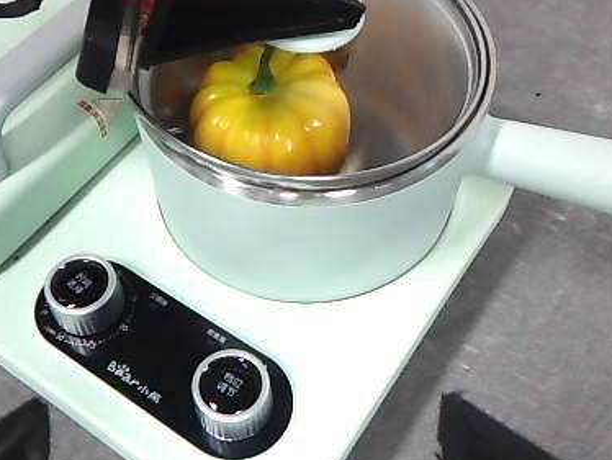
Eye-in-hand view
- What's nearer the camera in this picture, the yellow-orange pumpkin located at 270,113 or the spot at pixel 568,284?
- The yellow-orange pumpkin located at 270,113
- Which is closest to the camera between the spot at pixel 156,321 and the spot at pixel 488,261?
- The spot at pixel 156,321
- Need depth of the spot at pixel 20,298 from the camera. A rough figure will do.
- Approx. 343 mm
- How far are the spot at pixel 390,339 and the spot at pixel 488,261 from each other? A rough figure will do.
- Approx. 118 mm
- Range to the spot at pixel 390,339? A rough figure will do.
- Approx. 339 mm
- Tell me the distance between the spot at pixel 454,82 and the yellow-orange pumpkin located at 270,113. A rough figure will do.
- Approx. 83 mm
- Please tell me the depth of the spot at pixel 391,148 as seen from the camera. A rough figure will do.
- Approx. 377 mm
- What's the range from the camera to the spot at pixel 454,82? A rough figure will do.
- Approx. 332 mm
